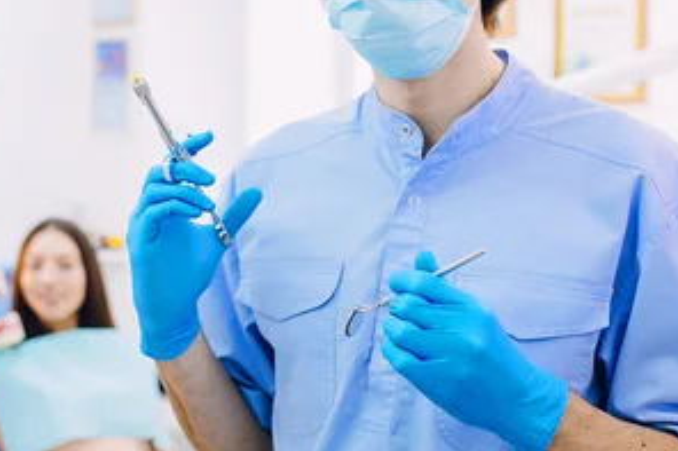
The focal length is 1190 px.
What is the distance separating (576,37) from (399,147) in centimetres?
157

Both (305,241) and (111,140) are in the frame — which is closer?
(305,241)

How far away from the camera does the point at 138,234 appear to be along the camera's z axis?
1138 mm

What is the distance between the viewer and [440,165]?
44.3 inches

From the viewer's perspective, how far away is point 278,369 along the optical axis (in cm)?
118

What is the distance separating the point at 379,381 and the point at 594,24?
1677mm

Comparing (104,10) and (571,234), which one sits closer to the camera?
(571,234)

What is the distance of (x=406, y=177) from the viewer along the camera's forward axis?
1.13 metres

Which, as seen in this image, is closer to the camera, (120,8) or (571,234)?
(571,234)

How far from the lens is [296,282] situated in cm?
115

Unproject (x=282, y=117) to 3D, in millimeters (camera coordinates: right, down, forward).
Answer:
(-186, -356, 3906)

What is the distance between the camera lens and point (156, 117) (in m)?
1.09

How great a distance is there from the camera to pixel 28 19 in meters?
3.92

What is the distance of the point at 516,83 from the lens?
1149 millimetres

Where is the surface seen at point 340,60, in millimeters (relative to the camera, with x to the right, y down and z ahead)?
(3, -501, 3598)

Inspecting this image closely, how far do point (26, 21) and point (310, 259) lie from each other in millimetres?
3034

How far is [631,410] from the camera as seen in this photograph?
3.37 ft

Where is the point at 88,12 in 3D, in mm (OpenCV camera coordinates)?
(-845, -718, 3949)

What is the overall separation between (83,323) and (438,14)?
174cm

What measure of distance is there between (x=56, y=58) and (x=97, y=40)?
196 millimetres

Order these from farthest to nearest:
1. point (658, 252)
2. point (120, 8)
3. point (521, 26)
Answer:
point (120, 8), point (521, 26), point (658, 252)

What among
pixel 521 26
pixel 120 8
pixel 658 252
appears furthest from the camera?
pixel 120 8

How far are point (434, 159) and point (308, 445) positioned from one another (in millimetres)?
296
